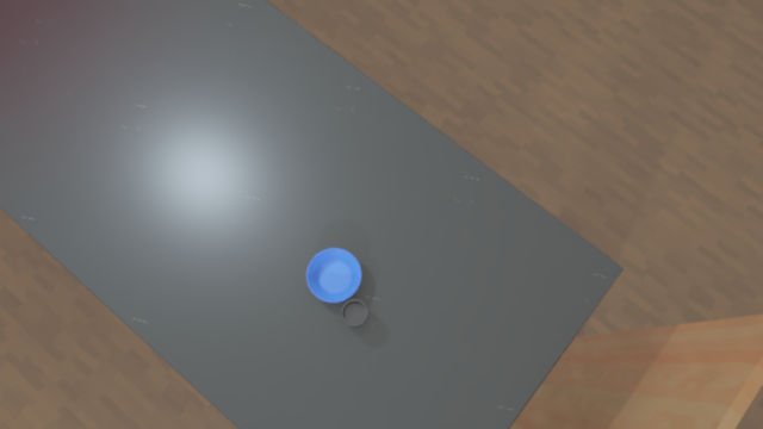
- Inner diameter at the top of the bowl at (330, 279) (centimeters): 9.8
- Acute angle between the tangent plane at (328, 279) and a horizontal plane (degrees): 0
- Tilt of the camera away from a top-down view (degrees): 15
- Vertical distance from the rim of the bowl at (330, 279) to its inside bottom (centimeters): 2.4
